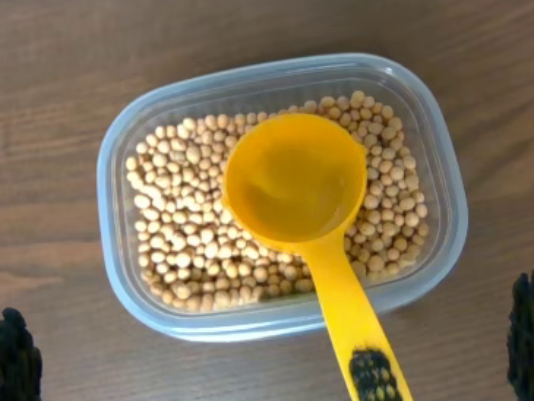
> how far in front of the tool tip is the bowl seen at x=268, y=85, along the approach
15.3 centimeters
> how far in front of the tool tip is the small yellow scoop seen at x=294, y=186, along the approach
14.1 centimeters
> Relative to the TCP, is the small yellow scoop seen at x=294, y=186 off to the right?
yes
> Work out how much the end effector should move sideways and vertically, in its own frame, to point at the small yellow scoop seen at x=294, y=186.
right by 1.8 centimeters; down by 3.2 centimeters
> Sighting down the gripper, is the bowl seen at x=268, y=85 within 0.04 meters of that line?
yes
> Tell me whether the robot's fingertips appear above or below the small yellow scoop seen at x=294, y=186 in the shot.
below
